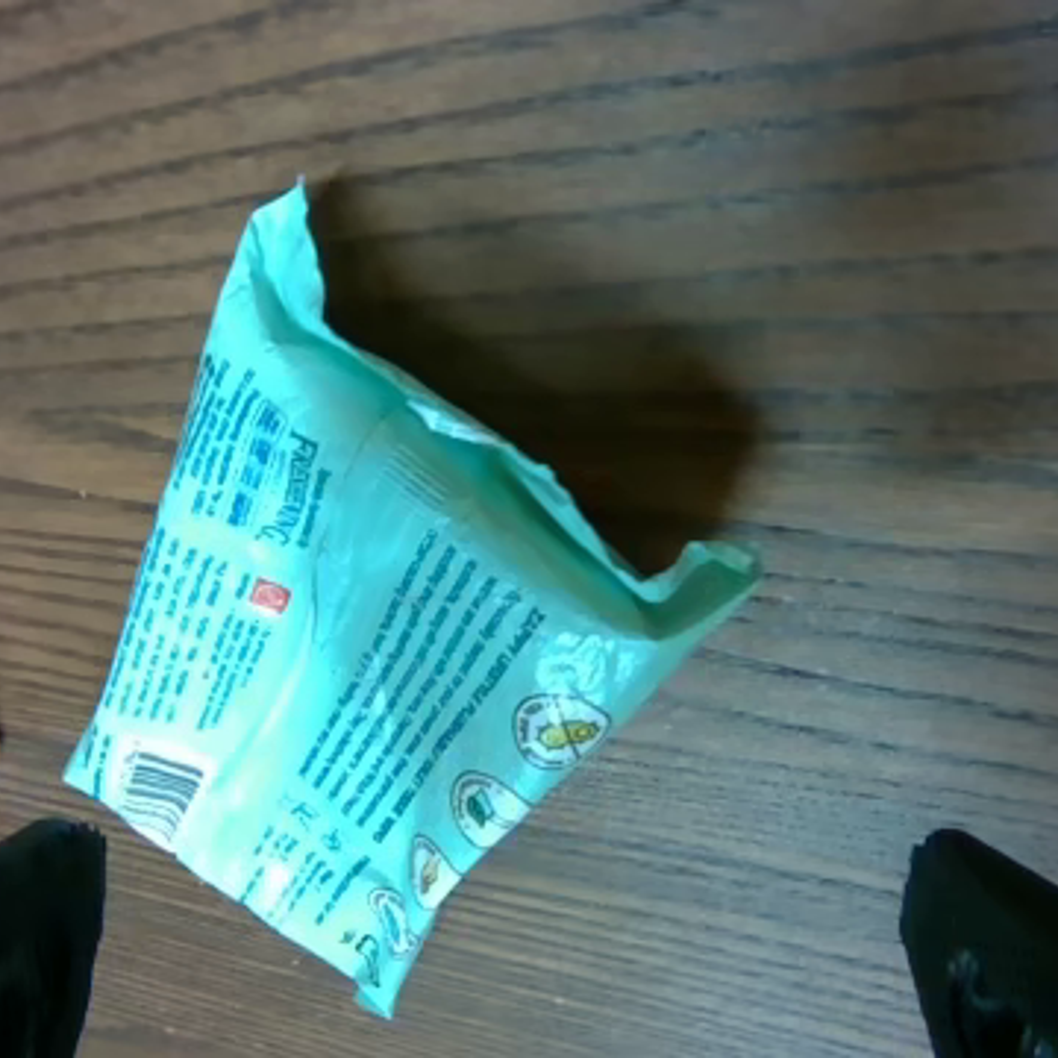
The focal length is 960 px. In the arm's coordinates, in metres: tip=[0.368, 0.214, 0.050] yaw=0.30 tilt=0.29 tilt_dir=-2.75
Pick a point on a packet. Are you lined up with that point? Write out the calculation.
Packet: pixel (395, 642)
Spot straight below the gripper: (566, 727)
Offset right in the picture ≈ -0.025 m
Offset up in the picture ≈ 0.003 m
Picture right, in the arm's axes = (cos(yaw), sin(yaw)) = (cos(0.30), sin(0.30)) = (0.955, 0.296)
Picture up, in the arm's axes = (-sin(yaw), cos(yaw)) = (-0.296, 0.955)
Move = offset right × picture right + offset up × picture up = -0.025 × (0.955, 0.296) + 0.003 × (-0.296, 0.955) = (-0.025, -0.005) m
Goal = tip + move = (0.368, 0.214) + (-0.025, -0.005) = (0.343, 0.209) m
Length of the move = √((-0.025)² + (-0.005)²) = 0.025 m
Lined up (within 0.02 m)? 0.025 ≥ 0.02, so no
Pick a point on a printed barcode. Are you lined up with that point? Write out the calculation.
Printed barcode: pixel (160, 783)
Spot straight below the gripper: (566, 727)
Offset right in the picture ≈ -0.075 m
Offset up in the picture ≈ -0.041 m
Picture right, in the arm's axes = (cos(yaw), sin(yaw)) = (cos(0.30), sin(0.30)) = (0.955, 0.296)
Picture up, in the arm's axes = (-sin(yaw), cos(yaw)) = (-0.296, 0.955)
Move = offset right × picture right + offset up × picture up = -0.075 × (0.955, 0.296) + (-0.041) × (-0.296, 0.955) = (-0.059, -0.061) m
Goal = tip + move = (0.368, 0.214) + (-0.059, -0.061) = (0.309, 0.153) m
Length of the move = √((-0.059)² + (-0.061)²) = 0.085 m
Lined up (within 0.02 m)? 0.085 ≥ 0.02, so no
